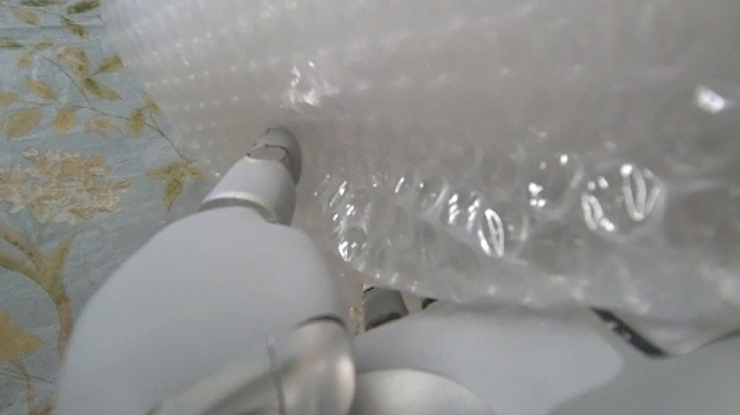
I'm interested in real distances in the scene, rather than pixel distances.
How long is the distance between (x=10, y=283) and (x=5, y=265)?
0.015 meters

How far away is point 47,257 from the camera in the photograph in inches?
13.72

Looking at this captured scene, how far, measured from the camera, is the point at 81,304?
35.1 cm

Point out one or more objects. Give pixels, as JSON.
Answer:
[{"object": "roll", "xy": [537, 89]}]

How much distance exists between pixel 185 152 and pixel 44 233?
5.60 inches

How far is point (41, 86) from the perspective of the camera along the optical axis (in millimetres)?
391

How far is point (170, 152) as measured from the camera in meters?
0.428

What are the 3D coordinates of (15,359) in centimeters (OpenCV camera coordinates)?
(-29.3, 11.7, 32.3)

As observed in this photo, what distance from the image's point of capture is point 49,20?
424 mm

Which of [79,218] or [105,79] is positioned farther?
[105,79]

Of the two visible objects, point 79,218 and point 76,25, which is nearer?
point 79,218

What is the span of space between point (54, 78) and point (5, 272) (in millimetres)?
186

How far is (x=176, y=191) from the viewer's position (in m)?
0.419

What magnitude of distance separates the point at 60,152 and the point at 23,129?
3.3 centimetres

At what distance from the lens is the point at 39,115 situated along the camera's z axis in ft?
1.250

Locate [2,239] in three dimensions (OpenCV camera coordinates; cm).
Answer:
(-31.6, 2.6, 33.8)

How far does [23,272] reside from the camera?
338 millimetres
